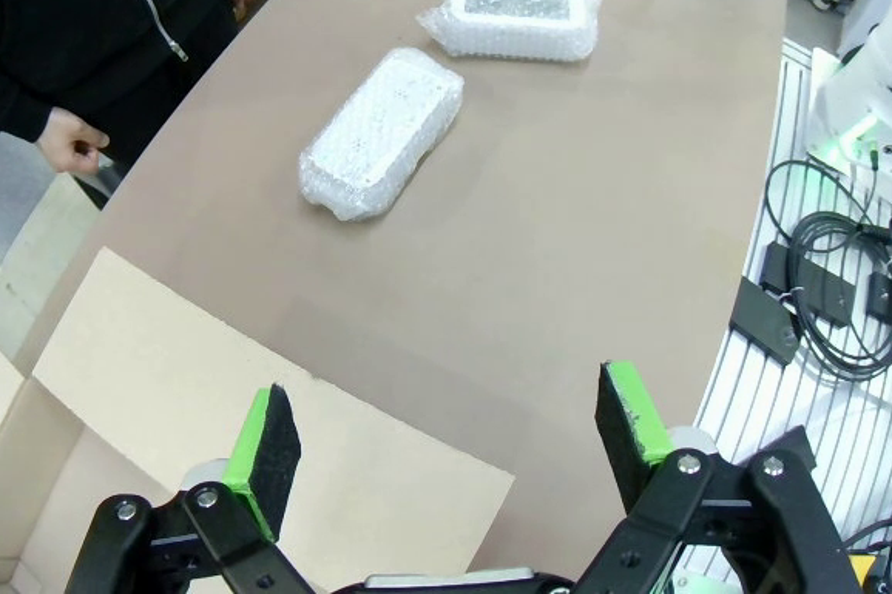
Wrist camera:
In reality, the whitish bubble-wrapped block at pixel (355, 168) is eight centimetres wide.
Between the cardboard box at pixel (136, 394) and the whitish bubble-wrapped block at pixel (355, 168), the one that lies farther from the camera is the whitish bubble-wrapped block.
